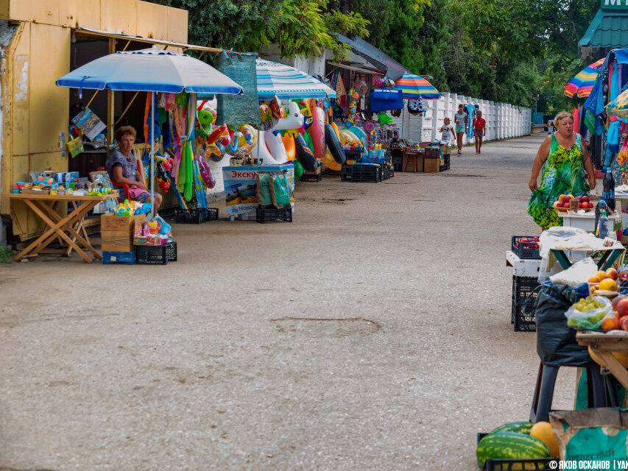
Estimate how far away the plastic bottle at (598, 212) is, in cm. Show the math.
Endpoints: (603, 195), (597, 236)
Physical size ≈ 37.7 cm
Size in the image = √((603 − 597)² + (236 − 195)²) = 41 px
Focal length ≈ 880 px
Distance = focal length × physical size ÷ size in the image = 880 × 37.7 ÷ 41 = 809.2 cm
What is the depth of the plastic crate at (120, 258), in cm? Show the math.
Endpoints: (101, 257), (135, 257)
Physical size ≈ 37.3 cm
Size in the image = 135 − 101 = 34 px
Distance = focal length × physical size ÷ size in the image = 880 × 37.3 ÷ 34 = 965.4 cm
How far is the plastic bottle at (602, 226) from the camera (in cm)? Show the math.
Endpoints: (604, 210), (602, 238)
Physical size ≈ 23.5 cm
Size in the image = √((604 − 602)² + (238 − 210)²) = 28 px
Distance = focal length × physical size ÷ size in the image = 880 × 23.5 ÷ 28 = 738.6 cm
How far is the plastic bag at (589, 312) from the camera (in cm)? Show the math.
Endpoints: (564, 314), (613, 314)
Physical size ≈ 22.1 cm
Size in the image = 613 − 564 = 49 px
Distance = focal length × physical size ÷ size in the image = 880 × 22.1 ÷ 49 = 396.9 cm
